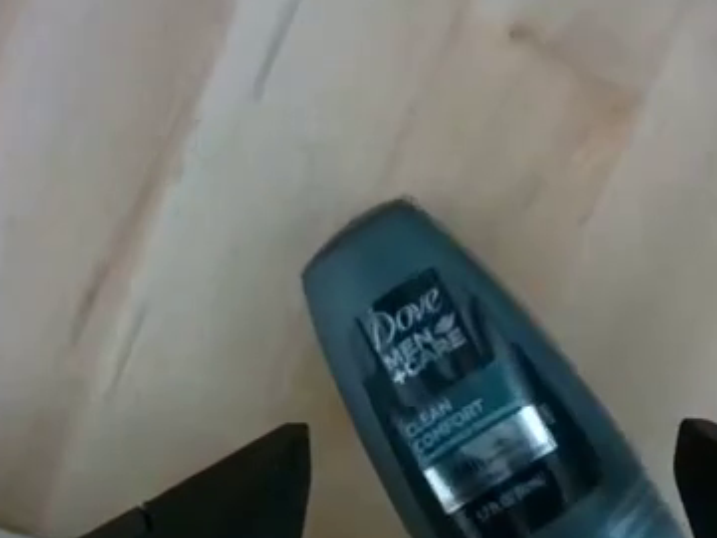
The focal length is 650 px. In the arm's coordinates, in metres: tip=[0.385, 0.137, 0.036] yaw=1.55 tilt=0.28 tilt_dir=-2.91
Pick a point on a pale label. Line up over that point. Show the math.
Pale label: at (480, 441)
Where the gripper would land: (508, 452)
Gap right in the picture ≈ -0.005 m
Gap up in the picture ≈ 0.002 m
Picture right, in the arm's axes = (cos(yaw), sin(yaw)) = (cos(1.55), sin(1.55)) = (0.021, 1.000)
Picture up, in the arm's axes = (-sin(yaw), cos(yaw)) = (-1.000, 0.021)
Move = gap right × picture right + gap up × picture up = -0.005 × (0.021, 1.000) + 0.002 × (-1.000, 0.021) = (-0.002, -0.005) m
Goal = tip + move = (0.385, 0.137) + (-0.002, -0.005) = (0.383, 0.132) m
Distance to move = √((-0.002)² + (-0.005)²) = 0.005 m
Lined up before moving (within 0.02 m)? 0.005 < 0.02, so yes
